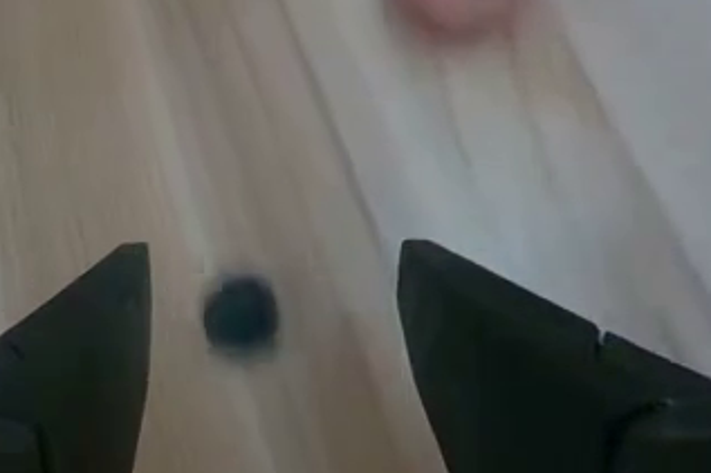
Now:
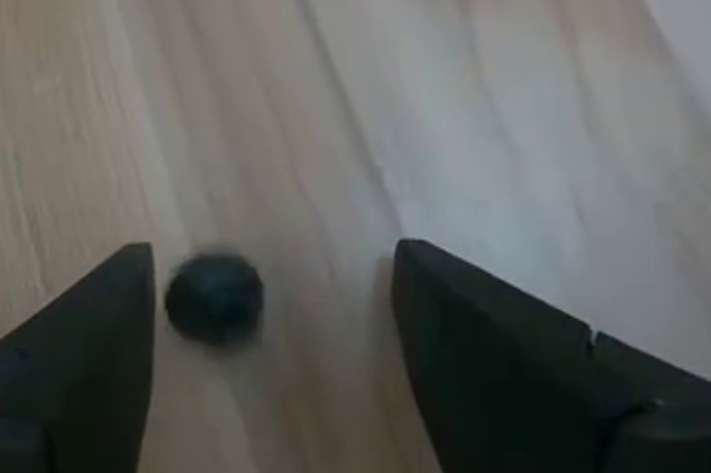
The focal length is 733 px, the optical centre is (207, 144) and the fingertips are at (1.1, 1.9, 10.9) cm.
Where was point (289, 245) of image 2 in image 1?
[297, 266]
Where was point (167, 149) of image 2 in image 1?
[194, 185]
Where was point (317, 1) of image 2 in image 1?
[320, 73]
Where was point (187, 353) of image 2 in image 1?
[215, 359]
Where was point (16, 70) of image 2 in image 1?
[71, 122]
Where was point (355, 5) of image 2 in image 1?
[352, 78]
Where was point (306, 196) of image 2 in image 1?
[311, 227]
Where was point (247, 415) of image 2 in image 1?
[265, 415]
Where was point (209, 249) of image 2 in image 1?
[231, 269]
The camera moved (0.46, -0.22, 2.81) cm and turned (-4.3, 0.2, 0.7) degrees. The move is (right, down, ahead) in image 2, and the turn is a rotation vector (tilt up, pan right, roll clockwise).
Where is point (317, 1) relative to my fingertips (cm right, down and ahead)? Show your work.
In image 1: (320, 73)
Lens distortion: small
With the camera's turn undone = (320, 73) rotated by (4.3, -0.2, -0.7) degrees = (317, 16)
Shift in y = 16 - 1 = 15 px
Pixels from centre = 16 - 144 = -128 px
Depth = (focal length * move down - pixels from centre * move ahead) / shift = (733 * (-0.22) - (-128) * 2.81) / 15 = (-161.26 - (-359.68)) / 15 = 198.42 / 15 = 13.2 cm
Right of the camera = (x - centre x) * depth / focal length = (317 - 207) * 13.2 / 733 = 2.0 cm
Down from the camera = (y - centre y) * depth / focal length = (1 - 144) * 13.2 / 733 = -2.6 cm
From the fingertips = (right, down, depth) - fingertips = (2.0, -2.6, 13.2) - (1.1, 1.9, 10.9) = (0.9, -4.5, 2.3) cm
Would the fingertips close on that exact spot? no
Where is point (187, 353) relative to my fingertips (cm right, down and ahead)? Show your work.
In image 1: (215, 359)
Lens distortion: small
With the camera's turn undone = (215, 359) rotated by (4.3, -0.2, -0.7) degrees = (215, 300)
Shift in y = 300 - 353 = -53 px
Pixels from centre = 300 - 144 = 156 px
Depth = (focal length * move down - pixels from centre * move ahead) / shift = (733 * (-0.22) - 156 * 2.81) / (-53) = (-161.26 - 438.36) / (-53) = -599.62 / (-53) = 11.3 cm
Right of the camera = (x - centre x) * depth / focal length = (187 - 207) * 11.3 / 733 = -0.3 cm
Down from the camera = (y - centre y) * depth / focal length = (353 - 144) * 11.3 / 733 = 3.2 cm
From the fingertips = (right, down, depth) - fingertips = (-0.3, 3.2, 11.3) - (1.1, 1.9, 10.9) = (-1.4, 1.3, 0.4) cm
Would the fingertips close on that exact spot? maybe
